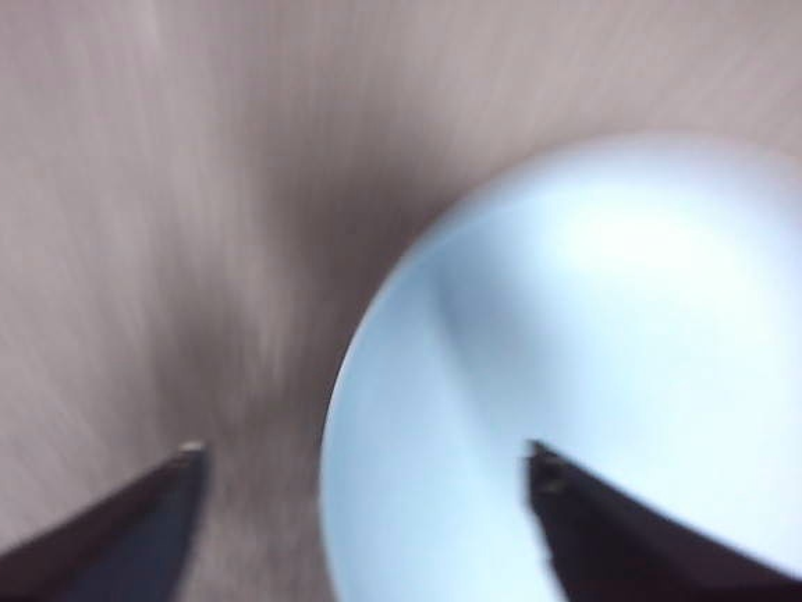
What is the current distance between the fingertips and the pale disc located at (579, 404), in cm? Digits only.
13.5
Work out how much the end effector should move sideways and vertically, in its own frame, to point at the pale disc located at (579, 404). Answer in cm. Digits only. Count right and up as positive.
(8.1, -3.7)
